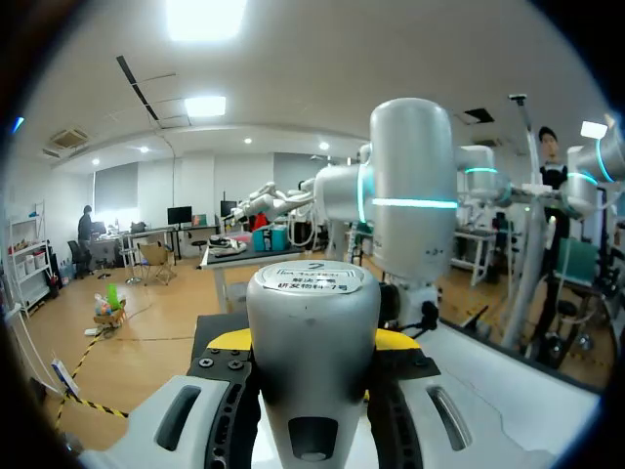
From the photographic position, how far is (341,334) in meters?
0.07

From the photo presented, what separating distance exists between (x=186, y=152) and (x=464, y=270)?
6.36 meters

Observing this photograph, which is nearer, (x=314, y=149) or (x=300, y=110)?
(x=300, y=110)

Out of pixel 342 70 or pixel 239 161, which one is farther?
pixel 239 161

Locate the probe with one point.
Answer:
(312, 332)

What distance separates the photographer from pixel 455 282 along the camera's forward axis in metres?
2.61

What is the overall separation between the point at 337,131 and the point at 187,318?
409.3 centimetres

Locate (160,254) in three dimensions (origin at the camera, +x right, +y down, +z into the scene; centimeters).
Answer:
(-240.3, 19.3, 249.8)

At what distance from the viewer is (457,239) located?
3283mm

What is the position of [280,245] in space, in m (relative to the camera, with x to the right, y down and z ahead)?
(-0.270, 0.028, 1.498)

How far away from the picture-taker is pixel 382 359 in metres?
0.07

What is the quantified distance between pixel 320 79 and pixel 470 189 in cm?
235.2

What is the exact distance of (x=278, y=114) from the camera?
2980 millimetres

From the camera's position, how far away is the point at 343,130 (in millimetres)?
3760

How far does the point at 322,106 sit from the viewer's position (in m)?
2.76

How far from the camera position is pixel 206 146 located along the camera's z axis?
367.0cm

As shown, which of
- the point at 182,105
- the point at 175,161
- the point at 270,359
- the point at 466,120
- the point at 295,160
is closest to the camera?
the point at 270,359

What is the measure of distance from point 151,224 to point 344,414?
208.96 inches
